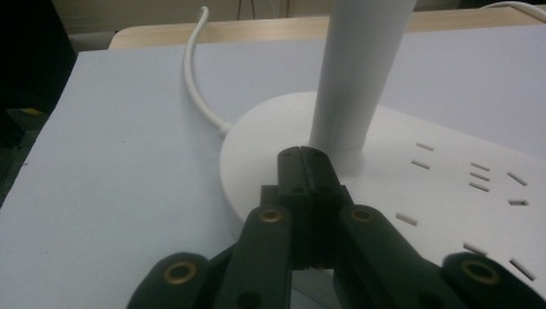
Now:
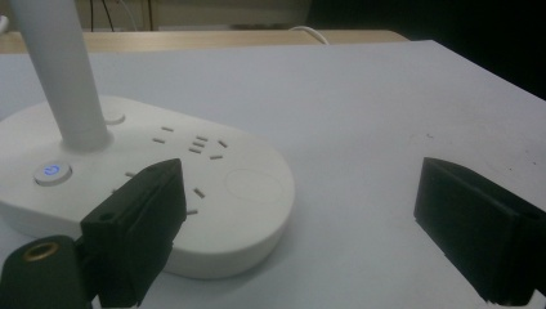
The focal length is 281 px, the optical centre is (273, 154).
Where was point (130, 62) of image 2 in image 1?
[323, 50]
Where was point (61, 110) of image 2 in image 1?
[337, 120]
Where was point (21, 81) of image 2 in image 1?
[225, 72]
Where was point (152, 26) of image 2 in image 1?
[288, 13]
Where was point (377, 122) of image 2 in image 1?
out of view
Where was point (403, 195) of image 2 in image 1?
out of view
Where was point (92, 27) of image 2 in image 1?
[238, 16]
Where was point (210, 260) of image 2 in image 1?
out of view
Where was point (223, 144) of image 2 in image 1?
[518, 180]
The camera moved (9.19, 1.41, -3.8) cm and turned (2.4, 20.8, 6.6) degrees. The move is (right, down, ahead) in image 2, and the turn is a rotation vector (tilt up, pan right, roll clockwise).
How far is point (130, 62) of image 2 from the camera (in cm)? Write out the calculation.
In image 1: (323, 50)
Lens distortion: small
Corrected for the turn = (323, 50) rotated by (-2.4, -20.8, -6.6) degrees = (208, 63)
Shift in x = 208 - 130 = 78 px
Pixels from centre = 208 - 273 = -65 px
Depth = (focal length * move right - pixels from centre * move ahead) / shift = (281 * 9.19 - (-65) * (-3.8)) / 78 = (2582.39 - 247) / 78 = 2335.39 / 78 = 29.9 cm
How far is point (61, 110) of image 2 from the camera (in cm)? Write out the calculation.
In image 1: (337, 120)
Lens distortion: small
Corrected for the turn = (337, 120) rotated by (-2.4, -20.8, -6.6) degrees = (230, 131)
Shift in x = 230 - 61 = 169 px
Pixels from centre = 230 - 273 = -43 px
Depth = (focal length * move right - pixels from centre * move ahead) / shift = (281 * 9.19 - (-43) * (-3.8)) / 169 = (2582.39 - 163.4) / 169 = 2418.99 / 169 = 14.3 cm
